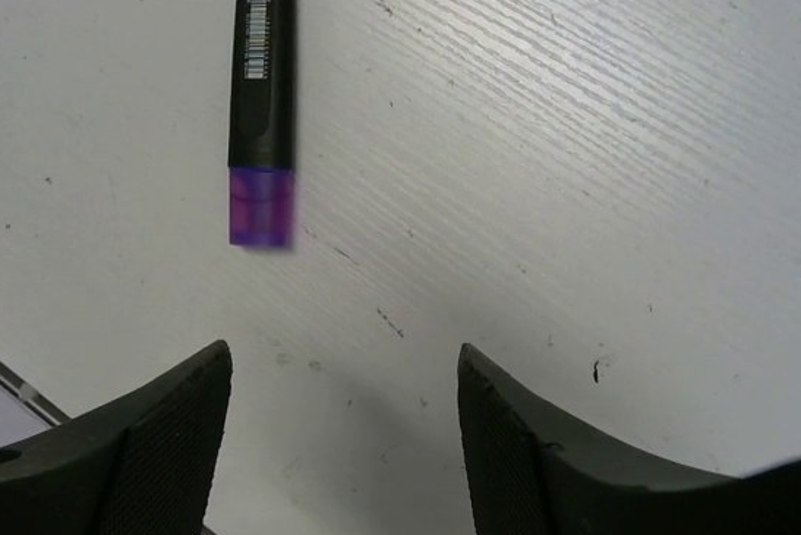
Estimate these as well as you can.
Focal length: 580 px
Input: Tell me whether the jaws would still fall short of the purple marker at (x=267, y=27) once pushed 27 centimetres along their axis. Format: JSON
Output: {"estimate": false}
Input: To grab the purple marker at (x=267, y=27), do I steer left or right? Format: JSON
Output: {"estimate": "left"}
